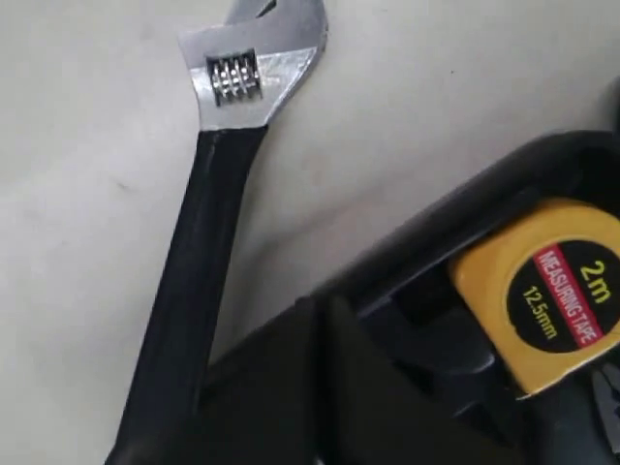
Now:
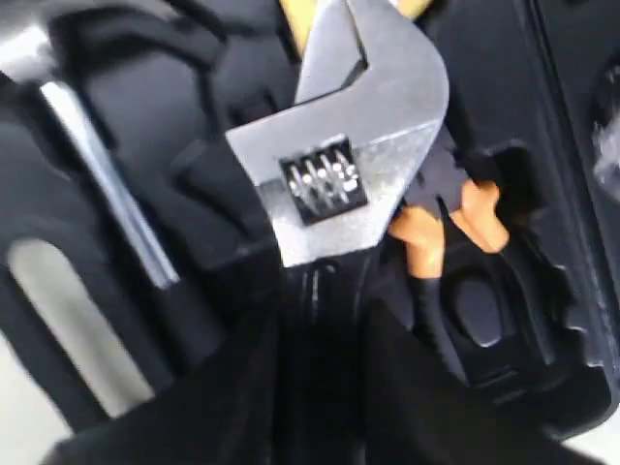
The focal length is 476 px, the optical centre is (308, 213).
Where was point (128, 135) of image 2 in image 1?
out of view
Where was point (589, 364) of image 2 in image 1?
out of view
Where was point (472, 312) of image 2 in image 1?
out of view
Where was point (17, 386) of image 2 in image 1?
out of view
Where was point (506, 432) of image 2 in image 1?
on the gripper
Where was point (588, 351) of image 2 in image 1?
out of view
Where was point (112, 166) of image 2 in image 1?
out of view
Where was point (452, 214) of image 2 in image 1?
out of view
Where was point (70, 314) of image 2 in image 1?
out of view
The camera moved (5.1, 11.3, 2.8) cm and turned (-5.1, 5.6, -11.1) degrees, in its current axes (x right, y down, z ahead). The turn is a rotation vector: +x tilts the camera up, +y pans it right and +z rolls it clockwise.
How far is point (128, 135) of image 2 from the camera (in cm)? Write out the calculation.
In image 1: out of view, so can't triangulate
Estimated depth ≈ 17.0 cm
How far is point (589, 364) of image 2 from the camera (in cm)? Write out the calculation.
In image 1: out of view, so can't triangulate
Estimated depth ≈ 21.4 cm
